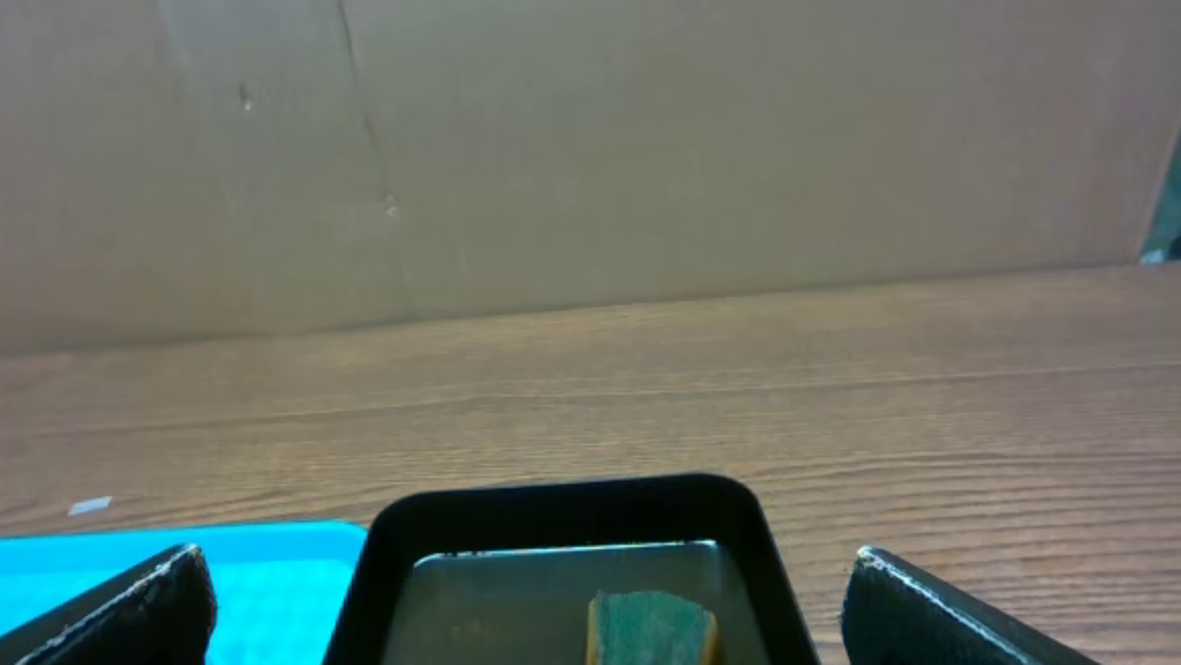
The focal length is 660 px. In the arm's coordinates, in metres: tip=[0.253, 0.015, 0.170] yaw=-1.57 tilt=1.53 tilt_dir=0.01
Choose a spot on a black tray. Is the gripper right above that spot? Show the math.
Black tray: pixel (460, 627)
Spot straight below the gripper: below the picture
Error right in the picture ~ -0.055 m
Error up in the picture ~ 0.146 m
Picture right, in the arm's axes = (cos(yaw), sin(yaw)) = (cos(-1.57), sin(-1.57)) = (0.001, -1.000)
Picture up, in the arm's axes = (-sin(yaw), cos(yaw)) = (1.000, 0.001)
Move = error right * picture right + error up * picture up = -0.055 * (0.001, -1.000) + 0.146 * (1.000, 0.001) = (0.146, 0.055) m
Goal = tip + move = (0.253, 0.015) + (0.146, 0.055) = (0.399, 0.070) m
Length of the move = sqrt(0.146**2 + 0.055**2) = 0.156 m
Lined up (within 0.02 m)? 0.156 >= 0.02, so no
